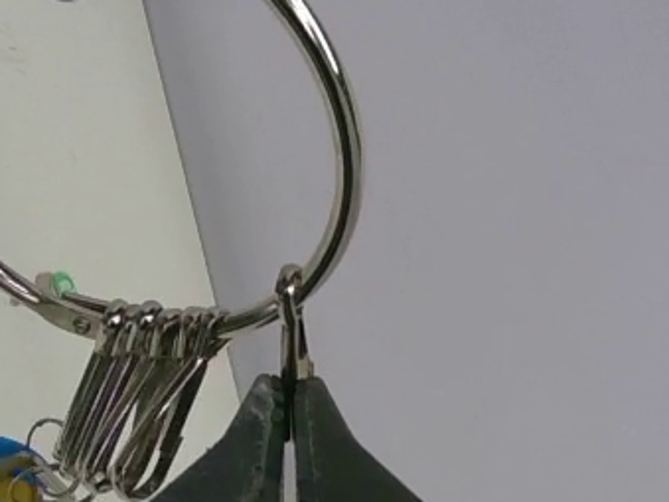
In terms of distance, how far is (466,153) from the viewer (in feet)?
2.427

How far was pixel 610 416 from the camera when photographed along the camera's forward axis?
67.1 cm

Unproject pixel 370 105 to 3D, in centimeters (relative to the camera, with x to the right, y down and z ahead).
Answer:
(3.5, -14.4, 78.1)

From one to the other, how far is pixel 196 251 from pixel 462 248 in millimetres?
272

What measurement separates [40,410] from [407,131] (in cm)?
43.1

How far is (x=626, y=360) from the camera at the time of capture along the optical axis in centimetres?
67.0

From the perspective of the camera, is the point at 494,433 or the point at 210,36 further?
the point at 210,36

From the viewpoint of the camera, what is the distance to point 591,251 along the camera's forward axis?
2.262ft

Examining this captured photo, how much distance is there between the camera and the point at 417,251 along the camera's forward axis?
0.750 meters

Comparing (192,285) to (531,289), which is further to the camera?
(192,285)

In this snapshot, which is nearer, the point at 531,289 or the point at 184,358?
the point at 184,358

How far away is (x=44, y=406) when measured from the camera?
532 mm

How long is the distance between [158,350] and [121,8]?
76.0 centimetres

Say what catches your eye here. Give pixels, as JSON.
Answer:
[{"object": "keyring", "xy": [346, 155]}]

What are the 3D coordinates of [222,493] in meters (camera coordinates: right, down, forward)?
(-0.013, 0.028, 0.085)

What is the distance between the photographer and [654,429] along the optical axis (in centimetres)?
65.6

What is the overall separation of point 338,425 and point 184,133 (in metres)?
0.786

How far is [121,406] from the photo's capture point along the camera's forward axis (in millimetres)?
142
